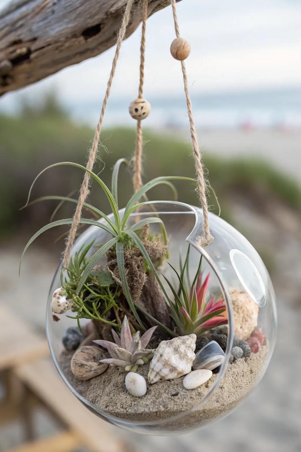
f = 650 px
Determine the physical width of the white seashell at (172, 358). Use inches. Digits only.
Answer:
1.3
From end to end, how long is the white seashell at (172, 358), in inches? Digits only.
Answer:
2.0
Measure the width of the glass globe from the image. Use inches. Digits only.
Answer:
7.7
How wide is the round stone at (88, 362), for grasping purposes, in inches? Digits only.
Answer:
1.3
What's your best estimate of how long the small rock at (243, 313) is, in inches? Digits only.
Answer:
1.7
